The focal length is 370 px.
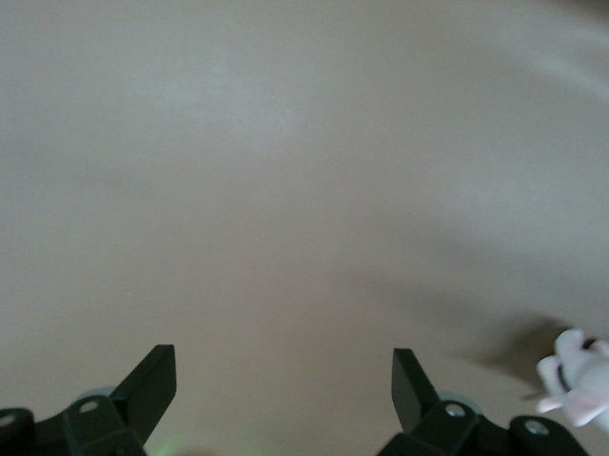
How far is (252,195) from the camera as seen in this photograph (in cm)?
58.1

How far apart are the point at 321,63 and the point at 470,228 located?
0.338 metres

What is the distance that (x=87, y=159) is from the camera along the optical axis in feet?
1.931

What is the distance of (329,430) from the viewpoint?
647mm

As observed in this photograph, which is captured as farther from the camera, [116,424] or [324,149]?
[324,149]

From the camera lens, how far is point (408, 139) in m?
0.552

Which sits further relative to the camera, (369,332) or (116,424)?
(369,332)

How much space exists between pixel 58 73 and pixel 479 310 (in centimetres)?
76.2

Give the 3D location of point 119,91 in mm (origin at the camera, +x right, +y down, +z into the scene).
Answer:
(-291, -217, 566)

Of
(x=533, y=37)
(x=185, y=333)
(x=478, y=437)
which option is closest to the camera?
(x=478, y=437)

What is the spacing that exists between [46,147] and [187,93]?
253 millimetres

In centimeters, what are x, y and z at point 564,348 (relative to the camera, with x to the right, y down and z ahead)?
(40.9, 18.5, 58.0)

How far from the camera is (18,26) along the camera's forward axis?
560 mm

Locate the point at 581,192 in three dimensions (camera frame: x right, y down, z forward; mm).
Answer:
(414, -60, 551)

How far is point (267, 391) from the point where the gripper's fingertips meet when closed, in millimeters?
528

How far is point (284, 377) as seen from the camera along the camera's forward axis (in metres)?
0.635

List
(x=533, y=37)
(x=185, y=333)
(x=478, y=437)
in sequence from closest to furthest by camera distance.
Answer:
(x=478, y=437)
(x=533, y=37)
(x=185, y=333)

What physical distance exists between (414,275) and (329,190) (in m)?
0.191

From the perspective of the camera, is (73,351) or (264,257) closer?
(264,257)

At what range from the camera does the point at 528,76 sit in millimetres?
527

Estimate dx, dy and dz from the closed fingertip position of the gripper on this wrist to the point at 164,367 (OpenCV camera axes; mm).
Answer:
(-44, -10, -24)

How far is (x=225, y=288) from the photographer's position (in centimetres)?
61.2

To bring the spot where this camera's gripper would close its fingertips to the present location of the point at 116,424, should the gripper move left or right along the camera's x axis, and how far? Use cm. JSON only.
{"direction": "left", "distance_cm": 4.2}

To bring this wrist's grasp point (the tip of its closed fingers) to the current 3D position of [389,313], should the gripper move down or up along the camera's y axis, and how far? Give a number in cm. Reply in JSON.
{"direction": "down", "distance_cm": 7.1}

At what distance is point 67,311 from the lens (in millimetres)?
640

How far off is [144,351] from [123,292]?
11.1 cm

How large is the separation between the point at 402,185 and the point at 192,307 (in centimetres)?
39.8
